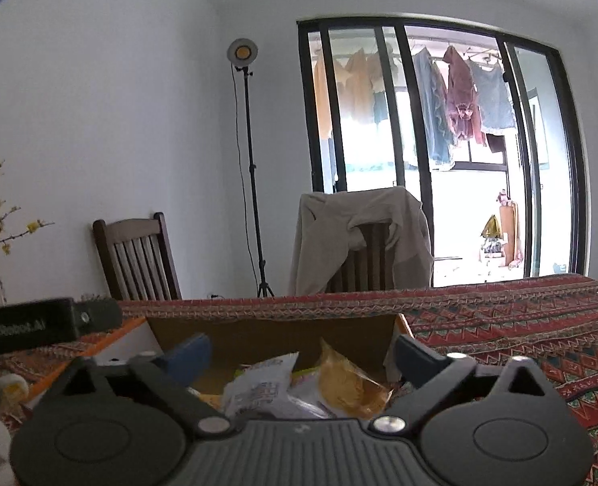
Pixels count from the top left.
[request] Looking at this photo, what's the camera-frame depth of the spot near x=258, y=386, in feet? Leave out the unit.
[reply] 0.5
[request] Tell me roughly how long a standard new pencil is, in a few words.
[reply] About 19 centimetres
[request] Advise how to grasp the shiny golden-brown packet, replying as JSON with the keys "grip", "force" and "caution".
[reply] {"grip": "pinch a raised edge or corner of the packet", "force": "gentle", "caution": "avoid crushing the contents or tearing the wrapping"}
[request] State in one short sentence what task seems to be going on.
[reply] The gripper seems to be picking packets out of, or placing them into, an open box on a table.
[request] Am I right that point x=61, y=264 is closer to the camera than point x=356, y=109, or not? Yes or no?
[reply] yes
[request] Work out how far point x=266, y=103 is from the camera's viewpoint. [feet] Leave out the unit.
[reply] 6.1
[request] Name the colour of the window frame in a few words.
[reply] Black or very dark
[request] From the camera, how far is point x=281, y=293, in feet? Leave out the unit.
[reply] 6.3
